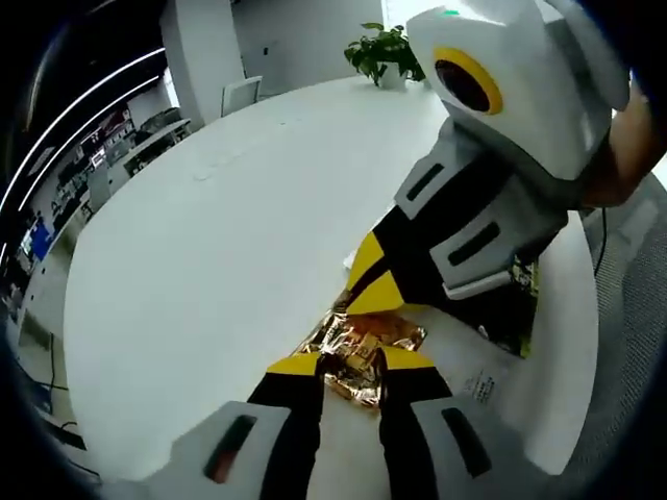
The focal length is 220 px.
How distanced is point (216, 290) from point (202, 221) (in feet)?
0.388

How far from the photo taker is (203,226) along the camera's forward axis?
0.757 feet

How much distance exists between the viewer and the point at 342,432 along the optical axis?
0.093 meters

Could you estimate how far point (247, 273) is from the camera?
0.579 feet

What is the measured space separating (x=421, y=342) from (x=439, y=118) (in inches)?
20.03

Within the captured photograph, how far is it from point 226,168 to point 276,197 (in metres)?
0.173

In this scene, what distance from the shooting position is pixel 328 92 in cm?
76.3

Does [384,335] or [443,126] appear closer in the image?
[443,126]

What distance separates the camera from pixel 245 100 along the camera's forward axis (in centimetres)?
97.8

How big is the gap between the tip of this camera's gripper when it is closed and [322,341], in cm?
1.4

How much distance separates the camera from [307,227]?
205 mm

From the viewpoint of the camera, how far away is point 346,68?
1.957 m

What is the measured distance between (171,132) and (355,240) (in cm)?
244.4

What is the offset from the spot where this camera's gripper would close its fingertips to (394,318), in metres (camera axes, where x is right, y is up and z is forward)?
(0.039, 0.005, 0.012)

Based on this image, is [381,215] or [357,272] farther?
[381,215]

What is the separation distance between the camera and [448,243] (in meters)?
0.091

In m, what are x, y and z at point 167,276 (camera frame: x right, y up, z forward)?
(-0.186, -0.029, 0.185)

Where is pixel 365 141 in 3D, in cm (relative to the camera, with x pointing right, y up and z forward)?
(4.4, 17.7, 32.8)

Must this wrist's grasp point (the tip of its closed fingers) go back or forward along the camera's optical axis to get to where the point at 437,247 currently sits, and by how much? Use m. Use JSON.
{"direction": "back", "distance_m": 0.029}

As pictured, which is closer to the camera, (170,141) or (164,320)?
(164,320)

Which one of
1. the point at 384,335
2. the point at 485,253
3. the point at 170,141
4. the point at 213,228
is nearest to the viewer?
the point at 485,253

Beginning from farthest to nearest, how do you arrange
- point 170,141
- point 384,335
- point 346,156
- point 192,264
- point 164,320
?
point 170,141, point 346,156, point 192,264, point 164,320, point 384,335

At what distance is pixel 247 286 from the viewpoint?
16.7 centimetres

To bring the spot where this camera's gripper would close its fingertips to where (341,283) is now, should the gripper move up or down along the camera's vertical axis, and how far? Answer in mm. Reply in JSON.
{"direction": "up", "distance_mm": 25}

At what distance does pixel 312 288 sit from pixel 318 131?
341 mm

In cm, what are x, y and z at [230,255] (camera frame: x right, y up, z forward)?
(-10.3, -0.6, 19.3)

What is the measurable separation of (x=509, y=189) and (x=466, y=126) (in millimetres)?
35
